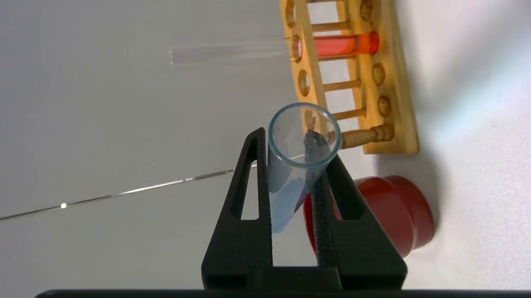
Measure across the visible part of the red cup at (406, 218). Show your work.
Physical size ≈ 6.7 cm
Edges: (381, 178), (424, 245)
Size in the image = √((424 - 381)² + (245 - 178)²) = 80 px
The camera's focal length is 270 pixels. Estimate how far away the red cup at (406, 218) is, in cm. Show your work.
Distance from the camera = focal length · physical size / size in the image = 270 · 6.7 / 80 = 22.6 cm
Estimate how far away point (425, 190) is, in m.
0.235
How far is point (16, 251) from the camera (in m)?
0.359
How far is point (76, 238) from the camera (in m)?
0.374
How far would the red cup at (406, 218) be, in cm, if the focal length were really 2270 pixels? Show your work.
Distance from the camera = focal length · physical size / size in the image = 2270 · 6.7 / 80 = 190.1 cm
